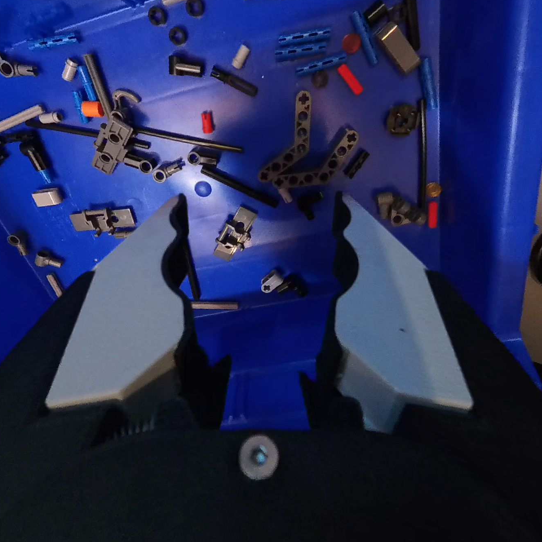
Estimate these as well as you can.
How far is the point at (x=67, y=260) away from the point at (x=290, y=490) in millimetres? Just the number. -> 215
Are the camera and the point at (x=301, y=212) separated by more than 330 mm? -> No.
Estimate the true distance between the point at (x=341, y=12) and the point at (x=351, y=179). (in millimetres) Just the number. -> 80
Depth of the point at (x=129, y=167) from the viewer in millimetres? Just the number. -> 175
